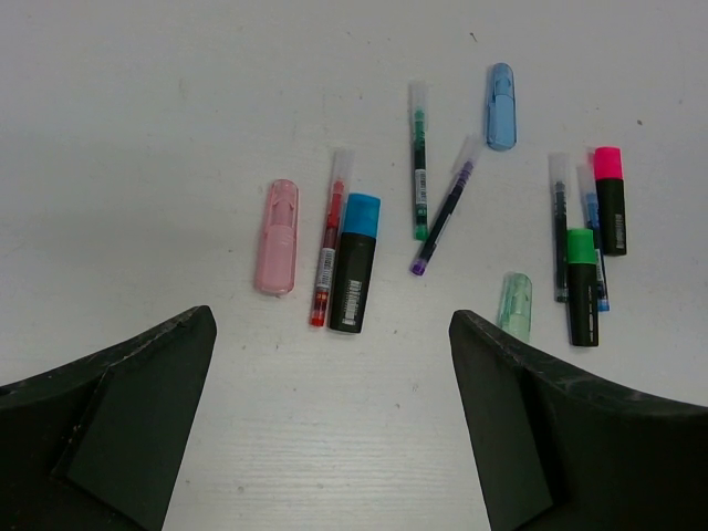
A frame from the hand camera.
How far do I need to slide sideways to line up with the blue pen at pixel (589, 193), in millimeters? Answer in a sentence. With respect to the gripper tips, the lateral displacement of the blue pen at pixel (589, 193) is 238 millimeters to the right.
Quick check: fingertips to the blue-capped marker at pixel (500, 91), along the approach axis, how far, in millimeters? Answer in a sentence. Measured along the approach axis, the fingertips are short of the blue-capped marker at pixel (500, 91) by 293 millimeters.
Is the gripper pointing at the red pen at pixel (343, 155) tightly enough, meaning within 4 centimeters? Nope.
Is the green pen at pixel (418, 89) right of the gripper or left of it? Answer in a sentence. Aligning the TCP with the green pen at pixel (418, 89) requires a shift to the right.
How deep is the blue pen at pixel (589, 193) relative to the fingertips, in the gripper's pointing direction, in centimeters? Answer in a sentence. Along the gripper's pointing direction, the blue pen at pixel (589, 193) lies ahead of the fingertips by 24.0 centimeters.
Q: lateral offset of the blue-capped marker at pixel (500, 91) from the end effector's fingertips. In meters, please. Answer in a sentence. With respect to the gripper tips, the lateral displacement of the blue-capped marker at pixel (500, 91) is 0.144 meters to the right.
